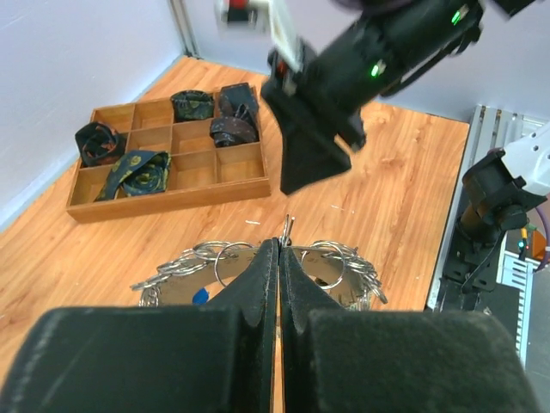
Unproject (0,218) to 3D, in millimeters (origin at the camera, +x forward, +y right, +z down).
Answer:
(608, -513, 16)

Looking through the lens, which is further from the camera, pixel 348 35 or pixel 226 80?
pixel 226 80

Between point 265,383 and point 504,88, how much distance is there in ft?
2.566

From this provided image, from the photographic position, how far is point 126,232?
1.904ft

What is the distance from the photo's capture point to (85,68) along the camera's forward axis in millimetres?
672

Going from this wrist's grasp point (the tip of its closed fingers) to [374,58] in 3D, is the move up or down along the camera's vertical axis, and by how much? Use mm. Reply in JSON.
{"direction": "up", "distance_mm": 127}

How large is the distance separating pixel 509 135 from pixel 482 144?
0.199ft

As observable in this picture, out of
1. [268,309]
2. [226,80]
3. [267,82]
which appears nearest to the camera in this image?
[268,309]

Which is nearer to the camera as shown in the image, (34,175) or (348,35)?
(348,35)

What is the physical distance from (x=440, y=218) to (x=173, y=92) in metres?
0.640

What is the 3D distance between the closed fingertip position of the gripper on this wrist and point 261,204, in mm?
447

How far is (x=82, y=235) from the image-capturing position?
22.95 inches

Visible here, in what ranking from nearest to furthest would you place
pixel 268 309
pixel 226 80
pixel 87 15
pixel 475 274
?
pixel 268 309 → pixel 475 274 → pixel 87 15 → pixel 226 80

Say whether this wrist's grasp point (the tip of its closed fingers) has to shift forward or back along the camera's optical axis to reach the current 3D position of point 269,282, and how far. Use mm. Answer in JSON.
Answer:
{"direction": "back", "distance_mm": 51}

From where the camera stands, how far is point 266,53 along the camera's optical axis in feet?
2.697

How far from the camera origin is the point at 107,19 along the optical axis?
681 mm

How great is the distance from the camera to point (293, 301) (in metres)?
0.084

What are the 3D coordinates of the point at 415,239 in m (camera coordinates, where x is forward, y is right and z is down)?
(0.536, 0.217, 0.048)

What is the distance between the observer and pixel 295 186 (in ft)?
1.071

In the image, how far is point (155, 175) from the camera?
59.7cm

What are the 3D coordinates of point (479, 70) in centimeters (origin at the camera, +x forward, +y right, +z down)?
(64.6, 38.7, -26.9)

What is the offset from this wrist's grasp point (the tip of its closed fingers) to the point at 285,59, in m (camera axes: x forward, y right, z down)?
(0.093, 0.005, -0.127)

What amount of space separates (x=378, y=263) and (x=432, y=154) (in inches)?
10.20

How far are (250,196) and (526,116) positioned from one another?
0.578 meters

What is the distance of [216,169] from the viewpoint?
59.2cm

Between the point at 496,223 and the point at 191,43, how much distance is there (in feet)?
2.720

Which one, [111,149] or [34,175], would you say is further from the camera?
[34,175]
